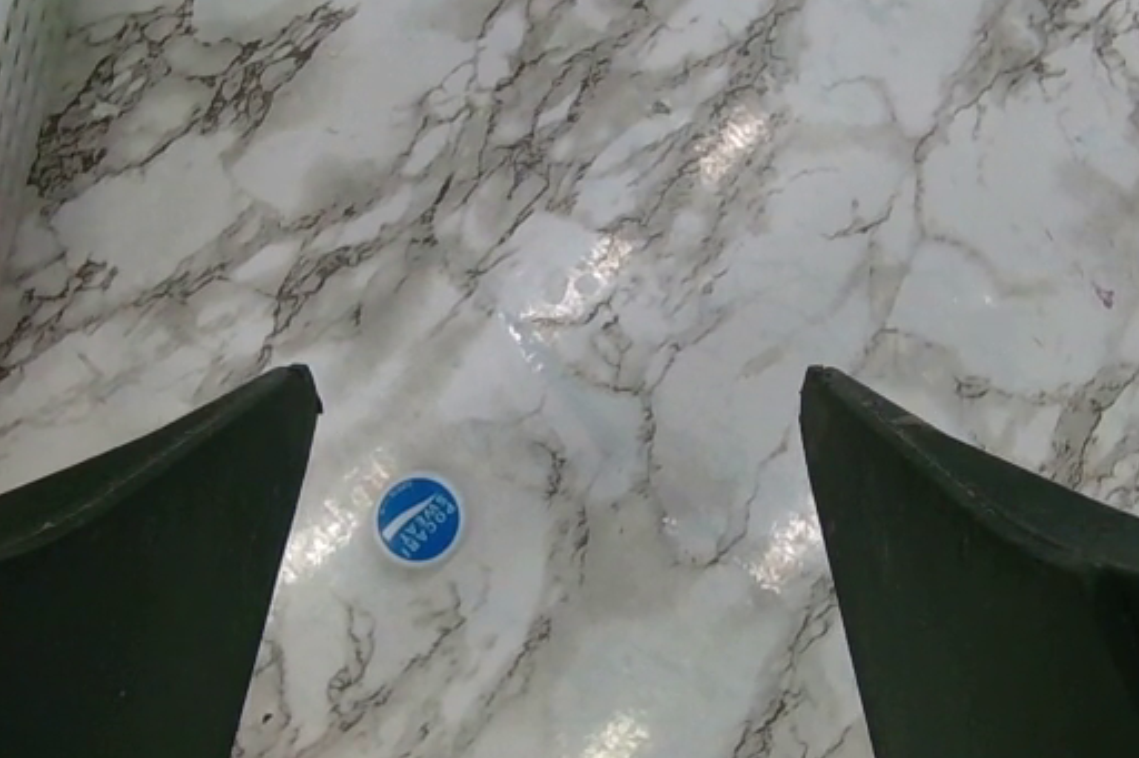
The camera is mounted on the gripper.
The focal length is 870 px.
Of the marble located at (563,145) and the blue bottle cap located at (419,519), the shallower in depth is the blue bottle cap.
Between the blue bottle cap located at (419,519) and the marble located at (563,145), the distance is 5.4 inches.
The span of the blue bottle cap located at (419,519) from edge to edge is 1.0 inches.
